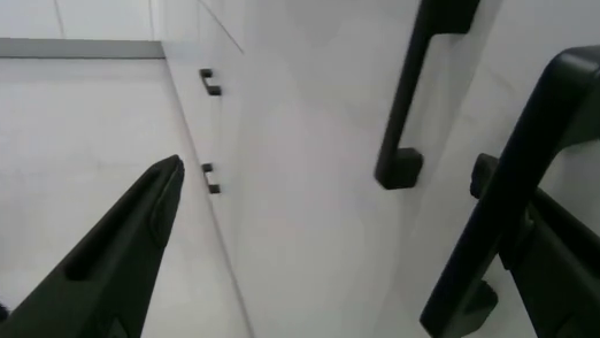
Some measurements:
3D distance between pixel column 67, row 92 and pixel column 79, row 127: 1 ft
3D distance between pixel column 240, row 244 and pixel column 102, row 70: 5 ft
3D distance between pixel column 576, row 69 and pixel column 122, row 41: 7 ft
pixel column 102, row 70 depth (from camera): 6 ft
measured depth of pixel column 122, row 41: 6 ft
